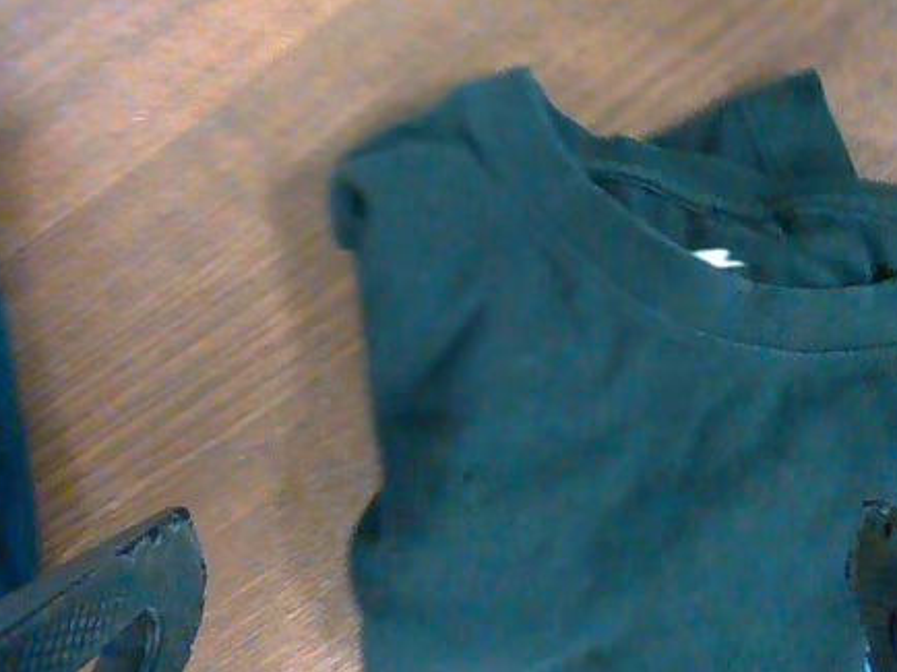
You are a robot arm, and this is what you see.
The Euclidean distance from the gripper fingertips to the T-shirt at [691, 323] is 99mm.
